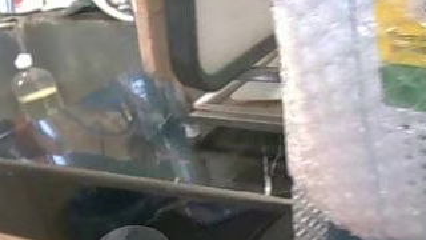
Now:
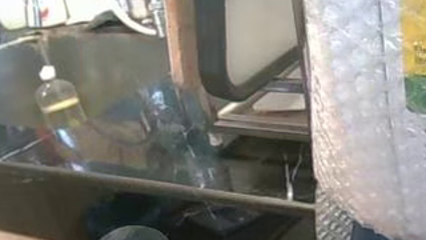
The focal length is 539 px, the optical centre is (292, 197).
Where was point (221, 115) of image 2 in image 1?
[198, 105]
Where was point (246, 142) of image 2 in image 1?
[224, 133]
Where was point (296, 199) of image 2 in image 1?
[274, 194]
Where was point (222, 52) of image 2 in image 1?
[194, 40]
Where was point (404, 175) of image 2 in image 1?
[382, 174]
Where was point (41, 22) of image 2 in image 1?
[15, 8]
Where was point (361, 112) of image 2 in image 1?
[333, 105]
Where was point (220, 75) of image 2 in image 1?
[191, 63]
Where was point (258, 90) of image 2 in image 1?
[235, 79]
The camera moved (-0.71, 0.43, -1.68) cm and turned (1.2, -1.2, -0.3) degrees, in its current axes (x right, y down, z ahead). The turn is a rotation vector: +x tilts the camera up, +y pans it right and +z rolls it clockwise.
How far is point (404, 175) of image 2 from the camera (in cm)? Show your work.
In image 1: (382, 174)
Lens distortion: small
With the camera's turn undone = (382, 174) rotated by (-1.2, 1.2, 0.3) degrees = (394, 186)
Disparity in y = 186 - 175 = 11 px
Pixels from centre = 186 - 197 = -11 px
Depth = (focal length * move down - pixels from centre * move ahead) / disparity = (539 * 0.43 - (-11) * (-1.68)) / 11 = (231.77 - 18.48) / 11 = 213.29 / 11 = 19.4 cm
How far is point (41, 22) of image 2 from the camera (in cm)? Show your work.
In image 1: (15, 8)
Lens distortion: small
With the camera's turn undone = (15, 8) rotated by (-1.2, 1.2, 0.3) degrees = (32, 21)
Disparity in x = 32 - 41 = -9 px, too small to triangulate
Depth ~ 107.0 cm
